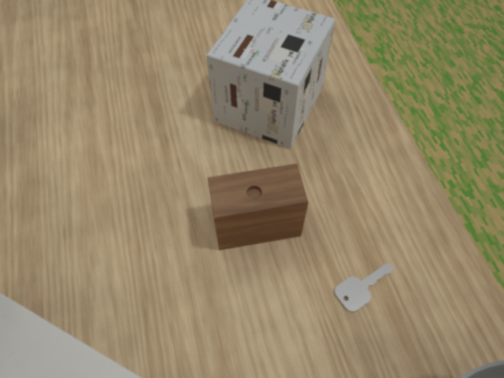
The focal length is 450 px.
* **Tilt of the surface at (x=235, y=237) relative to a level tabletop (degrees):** 90
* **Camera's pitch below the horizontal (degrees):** 59
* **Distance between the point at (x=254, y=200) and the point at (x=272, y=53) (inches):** 4.8
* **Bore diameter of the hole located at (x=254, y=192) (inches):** 0.4
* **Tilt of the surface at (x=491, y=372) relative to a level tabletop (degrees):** 66
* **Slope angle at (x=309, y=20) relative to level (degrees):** 0
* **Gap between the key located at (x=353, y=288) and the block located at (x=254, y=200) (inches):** 1.9
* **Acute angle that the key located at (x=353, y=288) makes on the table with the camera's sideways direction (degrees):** 33
